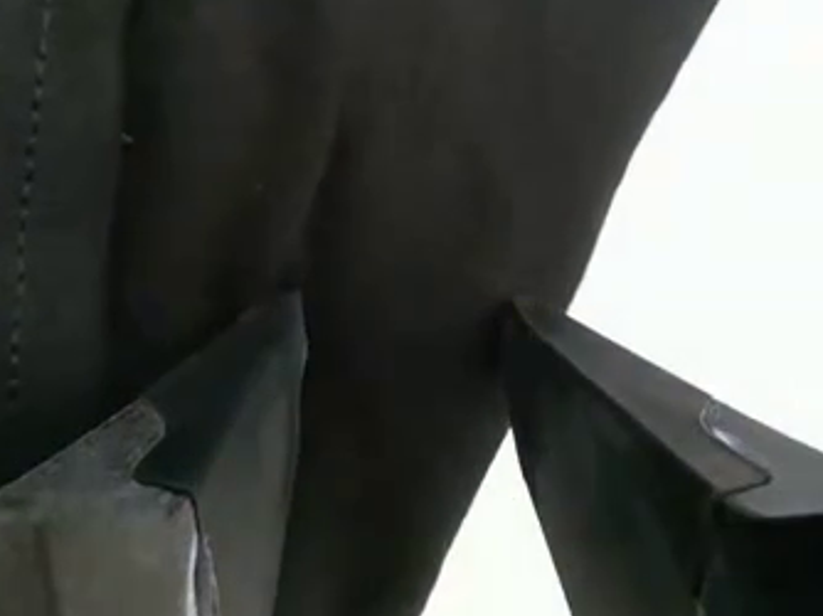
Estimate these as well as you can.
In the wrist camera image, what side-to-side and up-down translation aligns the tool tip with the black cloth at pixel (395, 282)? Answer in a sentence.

Correction is 0.0 cm left and 0.8 cm up.

